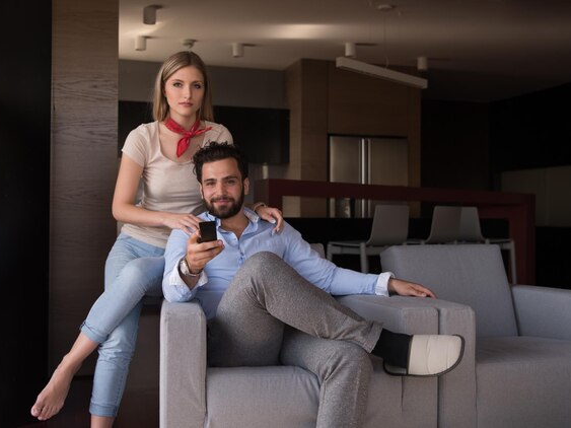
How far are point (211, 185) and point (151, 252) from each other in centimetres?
46

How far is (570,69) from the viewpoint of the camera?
896 cm

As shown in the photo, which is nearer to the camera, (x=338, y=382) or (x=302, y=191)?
(x=338, y=382)

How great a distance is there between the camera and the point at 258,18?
22.3 ft

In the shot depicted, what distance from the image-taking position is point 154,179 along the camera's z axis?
290 cm

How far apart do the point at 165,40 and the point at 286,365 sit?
18.8 feet

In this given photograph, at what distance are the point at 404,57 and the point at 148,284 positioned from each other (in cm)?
647

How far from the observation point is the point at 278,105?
29.6 ft

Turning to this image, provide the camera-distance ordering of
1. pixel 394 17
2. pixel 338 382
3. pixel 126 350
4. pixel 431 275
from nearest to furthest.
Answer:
pixel 338 382, pixel 126 350, pixel 431 275, pixel 394 17

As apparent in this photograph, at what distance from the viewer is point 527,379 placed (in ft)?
8.35

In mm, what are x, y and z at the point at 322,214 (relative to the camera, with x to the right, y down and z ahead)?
(396, 5, 8523)

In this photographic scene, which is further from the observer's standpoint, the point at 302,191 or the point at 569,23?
the point at 569,23

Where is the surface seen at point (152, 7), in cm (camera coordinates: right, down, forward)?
(-109, -169, 645)

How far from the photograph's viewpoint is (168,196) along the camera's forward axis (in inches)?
115

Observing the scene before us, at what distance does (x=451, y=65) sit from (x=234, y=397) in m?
7.17

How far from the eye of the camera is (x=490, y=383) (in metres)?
2.49

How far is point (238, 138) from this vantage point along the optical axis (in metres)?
8.60

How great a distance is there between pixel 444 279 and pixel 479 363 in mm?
656

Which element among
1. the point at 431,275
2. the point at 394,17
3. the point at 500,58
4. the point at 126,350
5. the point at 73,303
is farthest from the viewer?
the point at 500,58

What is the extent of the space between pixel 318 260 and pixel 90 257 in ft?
5.20

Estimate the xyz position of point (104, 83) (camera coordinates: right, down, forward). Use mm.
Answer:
(-909, -656, 3962)

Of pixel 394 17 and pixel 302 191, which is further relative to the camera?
pixel 394 17

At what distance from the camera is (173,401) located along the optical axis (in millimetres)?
2192
